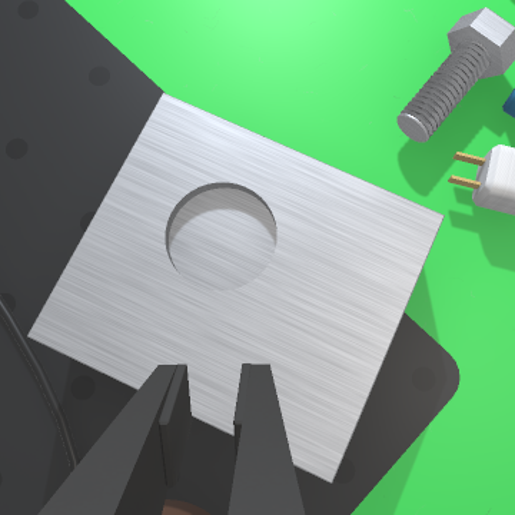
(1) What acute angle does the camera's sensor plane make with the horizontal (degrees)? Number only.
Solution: 13
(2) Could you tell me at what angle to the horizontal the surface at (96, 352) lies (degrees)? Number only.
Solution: 0
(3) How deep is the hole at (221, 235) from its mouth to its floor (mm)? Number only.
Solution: 8
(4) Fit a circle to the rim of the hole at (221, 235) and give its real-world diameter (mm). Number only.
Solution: 46
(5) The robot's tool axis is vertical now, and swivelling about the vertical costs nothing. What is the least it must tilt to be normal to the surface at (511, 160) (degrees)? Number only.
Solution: 1
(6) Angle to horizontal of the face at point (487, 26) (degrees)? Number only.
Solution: 1
